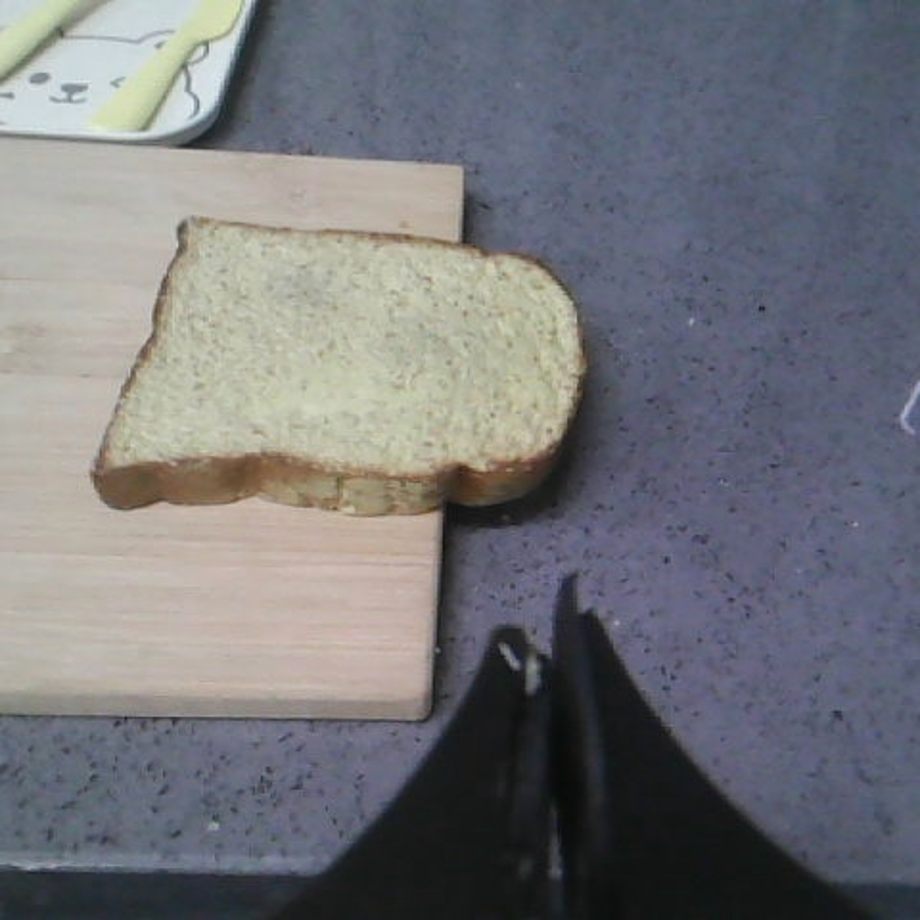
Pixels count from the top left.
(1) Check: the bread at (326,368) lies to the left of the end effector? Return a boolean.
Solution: true
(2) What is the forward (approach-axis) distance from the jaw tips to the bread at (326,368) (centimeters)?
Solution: 19.1
